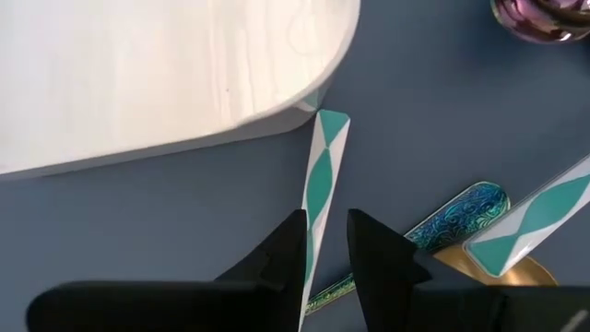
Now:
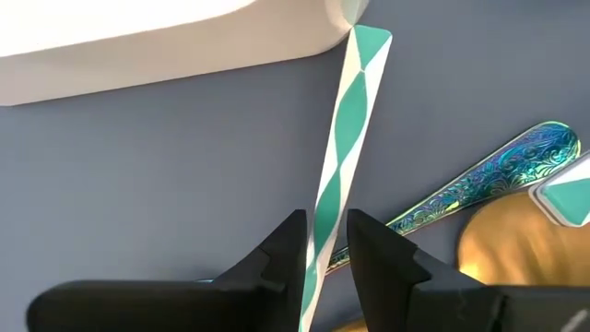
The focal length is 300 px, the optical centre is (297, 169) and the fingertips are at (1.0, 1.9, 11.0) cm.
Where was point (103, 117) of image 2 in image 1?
[118, 184]
